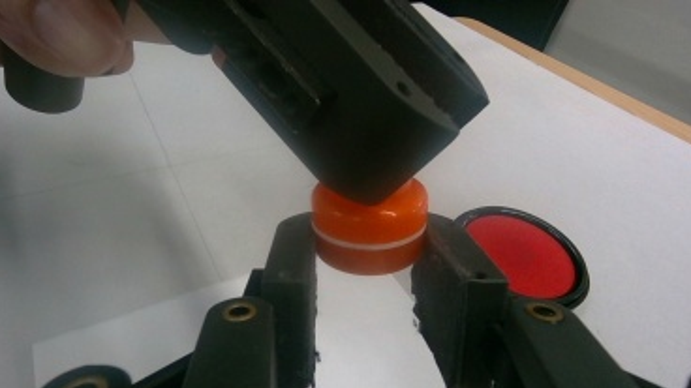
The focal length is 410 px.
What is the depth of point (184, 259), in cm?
19.1
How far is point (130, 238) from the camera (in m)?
0.196
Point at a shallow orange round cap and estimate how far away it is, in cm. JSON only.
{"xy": [370, 235], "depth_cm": 8.4}
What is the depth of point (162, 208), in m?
0.212
